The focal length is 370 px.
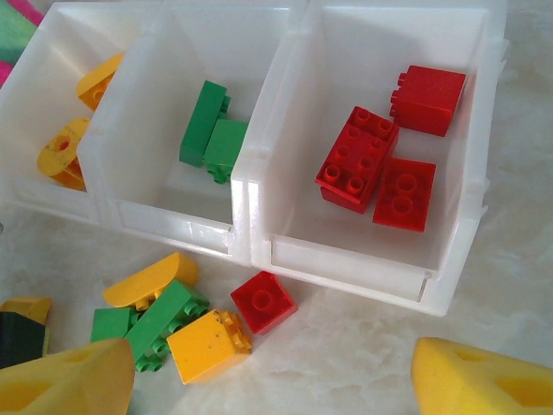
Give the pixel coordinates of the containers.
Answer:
(252, 176)

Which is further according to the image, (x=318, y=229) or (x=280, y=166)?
(x=318, y=229)

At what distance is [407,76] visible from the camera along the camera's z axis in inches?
10.32

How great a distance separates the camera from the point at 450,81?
0.254 meters

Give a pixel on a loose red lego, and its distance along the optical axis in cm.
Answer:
(263, 303), 24.0 cm

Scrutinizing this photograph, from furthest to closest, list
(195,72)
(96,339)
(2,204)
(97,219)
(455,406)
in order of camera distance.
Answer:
(2,204), (195,72), (97,219), (96,339), (455,406)

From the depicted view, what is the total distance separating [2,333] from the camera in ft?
0.742

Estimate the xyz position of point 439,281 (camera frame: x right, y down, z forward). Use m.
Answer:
(0.087, 0.040, 0.196)

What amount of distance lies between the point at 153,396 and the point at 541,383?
251mm

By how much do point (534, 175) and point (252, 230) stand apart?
195 millimetres

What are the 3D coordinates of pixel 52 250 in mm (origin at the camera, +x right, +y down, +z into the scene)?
(-202, 39, 325)

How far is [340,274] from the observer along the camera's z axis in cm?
21.9

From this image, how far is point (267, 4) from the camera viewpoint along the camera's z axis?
0.262m

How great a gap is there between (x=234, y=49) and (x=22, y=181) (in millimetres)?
211

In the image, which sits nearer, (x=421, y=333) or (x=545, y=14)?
(x=421, y=333)

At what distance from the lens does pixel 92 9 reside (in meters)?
0.316

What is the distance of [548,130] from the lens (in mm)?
261

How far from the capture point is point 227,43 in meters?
0.304

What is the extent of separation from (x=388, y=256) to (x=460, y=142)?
0.278 ft

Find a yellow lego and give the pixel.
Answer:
(205, 345)
